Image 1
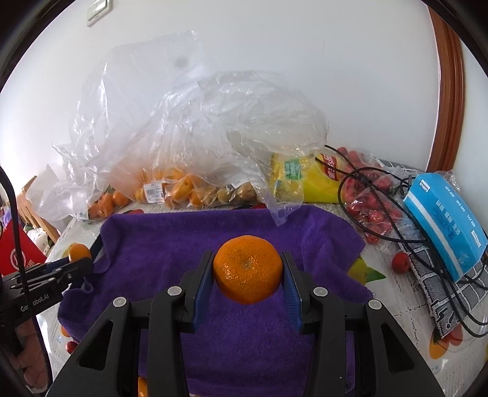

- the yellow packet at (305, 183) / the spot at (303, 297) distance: 214 millimeters
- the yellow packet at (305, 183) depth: 263 millimeters
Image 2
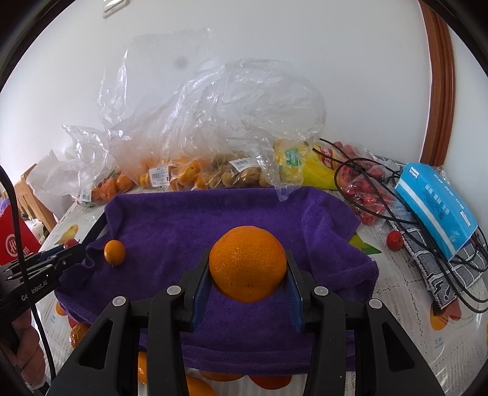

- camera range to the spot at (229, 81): 175 millimeters
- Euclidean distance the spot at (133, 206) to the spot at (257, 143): 220 millimeters
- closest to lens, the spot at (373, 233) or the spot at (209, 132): the spot at (373, 233)
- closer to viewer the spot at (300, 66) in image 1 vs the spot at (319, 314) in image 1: the spot at (319, 314) in image 1
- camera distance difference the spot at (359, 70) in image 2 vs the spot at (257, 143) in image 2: 36 millimeters
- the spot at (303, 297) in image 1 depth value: 72 millimeters
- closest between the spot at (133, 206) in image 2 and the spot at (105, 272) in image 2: the spot at (105, 272) in image 2
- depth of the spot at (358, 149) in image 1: 306 millimeters
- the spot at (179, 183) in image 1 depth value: 296 millimeters
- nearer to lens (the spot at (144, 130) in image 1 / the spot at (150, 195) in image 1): the spot at (144, 130) in image 1
